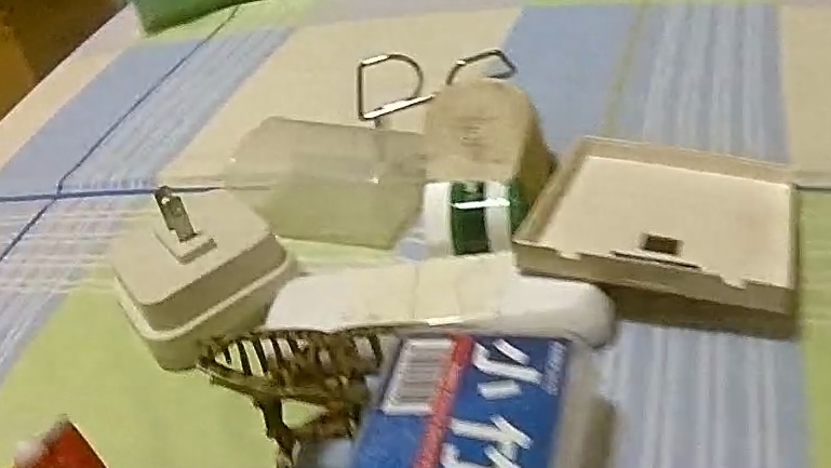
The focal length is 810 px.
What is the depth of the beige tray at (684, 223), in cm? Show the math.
Physical size ~ 9.0 cm
Edge pixels: (538, 200), (796, 243)
Apparent size = sqrt((796 - 538)**2 + (243 - 200)**2) = 262 px
Depth = focal length * physical size / apparent size = 810 * 9.0 / 262 = 27.8 cm
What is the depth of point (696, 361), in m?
0.239
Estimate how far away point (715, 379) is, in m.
0.233
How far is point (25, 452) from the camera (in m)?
0.198
